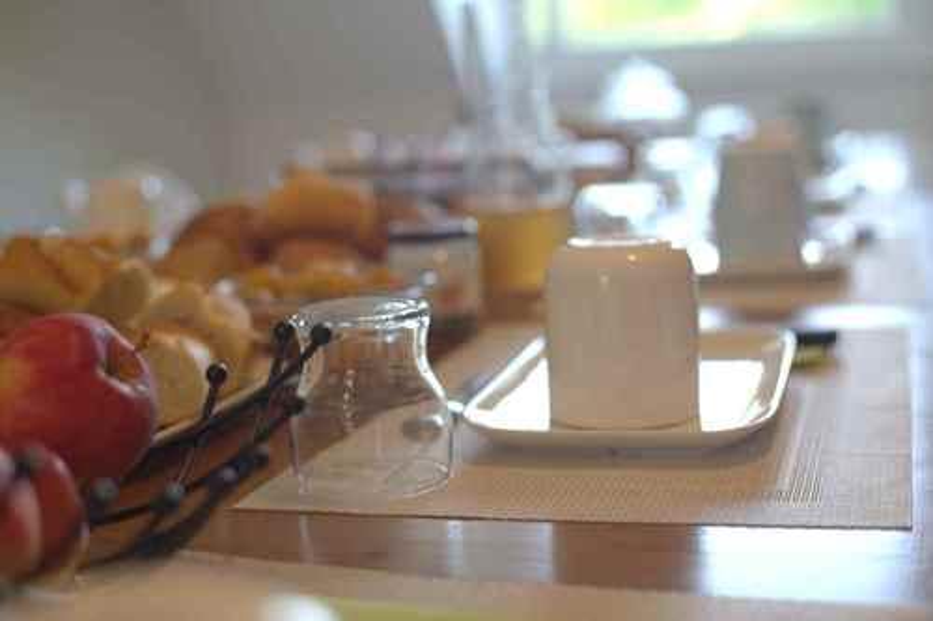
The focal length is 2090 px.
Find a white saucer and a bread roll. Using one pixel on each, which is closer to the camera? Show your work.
White saucer: pixel (721, 396), depth: about 117.9 cm
Bread roll: pixel (321, 213), depth: about 162.9 cm
Compare the depths: 117.9 < 162.9
Answer: white saucer
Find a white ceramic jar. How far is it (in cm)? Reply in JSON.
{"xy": [622, 334], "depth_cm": 110.0}
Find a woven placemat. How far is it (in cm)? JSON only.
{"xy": [724, 485], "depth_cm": 103.0}
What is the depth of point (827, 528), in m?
0.961
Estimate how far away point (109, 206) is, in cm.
212.3
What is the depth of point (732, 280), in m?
1.674
